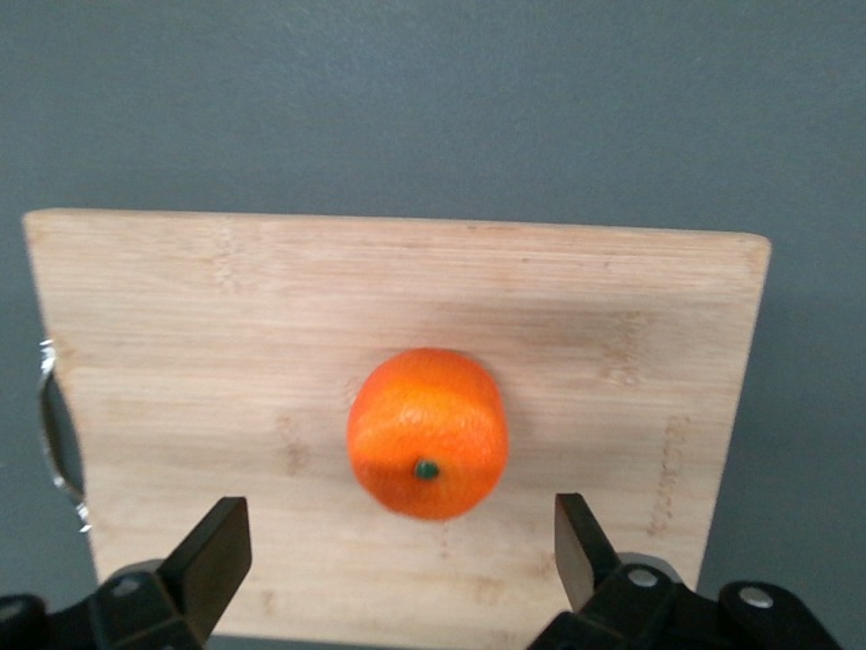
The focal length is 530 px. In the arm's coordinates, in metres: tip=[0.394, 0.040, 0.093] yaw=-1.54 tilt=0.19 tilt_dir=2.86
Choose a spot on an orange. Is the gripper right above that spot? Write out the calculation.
Orange: at (428, 429)
Going straight down, the gripper lands at: (415, 467)
Error right in the picture ≈ 0.005 m
Error up in the picture ≈ 0.017 m
Picture right, in the arm's axes = (cos(yaw), sin(yaw)) = (cos(-1.54), sin(-1.54)) = (0.031, -1.000)
Picture up, in the arm's axes = (-sin(yaw), cos(yaw)) = (1.000, 0.031)
Move = error right × picture right + error up × picture up = 0.005 × (0.031, -1.000) + 0.017 × (1.000, 0.031) = (0.017, -0.004) m
New position = tip + move = (0.394, 0.040) + (0.017, -0.004) = (0.411, 0.036) m
Length of the move = √(0.017² + (-0.004)²) = 0.017 m
Lined up (within 0.02 m)? 0.017 < 0.02, so yes
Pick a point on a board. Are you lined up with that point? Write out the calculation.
Board: at (221, 339)
Going straight down, the gripper lands at: (415, 467)
Error right in the picture ≈ -0.097 m
Error up in the picture ≈ 0.036 m
Picture right, in the arm's axes = (cos(yaw), sin(yaw)) = (cos(-1.54), sin(-1.54)) = (0.031, -1.000)
Picture up, in the arm's axes = (-sin(yaw), cos(yaw)) = (1.000, 0.031)
Move = error right × picture right + error up × picture up = -0.097 × (0.031, -1.000) + 0.036 × (1.000, 0.031) = (0.033, 0.098) m
New position = tip + move = (0.394, 0.040) + (0.033, 0.098) = (0.427, 0.138) m
Length of the move = √(0.033² + 0.098²) = 0.103 m
Lined up (within 0.02 m)? 0.103 ≥ 0.02, so no
